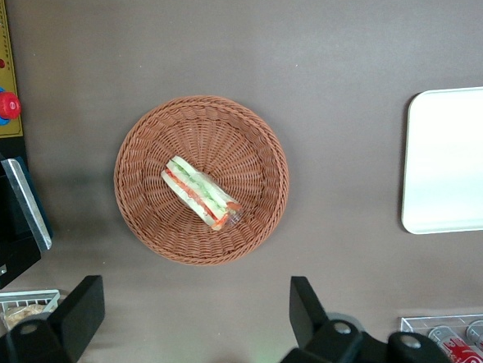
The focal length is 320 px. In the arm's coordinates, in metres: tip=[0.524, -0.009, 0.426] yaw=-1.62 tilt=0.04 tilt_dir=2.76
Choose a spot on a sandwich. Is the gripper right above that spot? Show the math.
Sandwich: at (202, 193)
Where the gripper would land: (217, 163)
Offset right in the image ≈ -0.022 m
Offset up in the image ≈ -0.036 m
Image right, in the arm's axes = (cos(yaw), sin(yaw)) = (cos(-1.62), sin(-1.62)) = (-0.049, -0.999)
Image up, in the arm's axes = (-sin(yaw), cos(yaw)) = (0.999, -0.049)
Move = offset right * image right + offset up * image up = -0.022 * (-0.049, -0.999) + (-0.036) * (0.999, -0.049) = (-0.035, 0.024) m
New position = tip + move = (0.524, -0.009) + (-0.035, 0.024) = (0.489, 0.015) m
Length of the move = sqrt((-0.035)^2 + 0.024^2) = 0.042 m
Lined up (within 0.02 m)? 0.042 >= 0.02, so no
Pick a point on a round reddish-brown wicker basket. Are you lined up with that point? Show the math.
Round reddish-brown wicker basket: at (143, 146)
Where the gripper would land: (217, 163)
Offset right in the image ≈ -0.128 m
Offset up in the image ≈ 0.032 m
Image right, in the arm's axes = (cos(yaw), sin(yaw)) = (cos(-1.62), sin(-1.62)) = (-0.049, -0.999)
Image up, in the arm's axes = (-sin(yaw), cos(yaw)) = (0.999, -0.049)
Move = offset right * image right + offset up * image up = -0.128 * (-0.049, -0.999) + 0.032 * (0.999, -0.049) = (0.038, 0.126) m
New position = tip + move = (0.524, -0.009) + (0.038, 0.126) = (0.562, 0.117) m
Length of the move = sqrt(0.038^2 + 0.126^2) = 0.132 m
Lined up (within 0.02 m)? 0.132 >= 0.02, so no
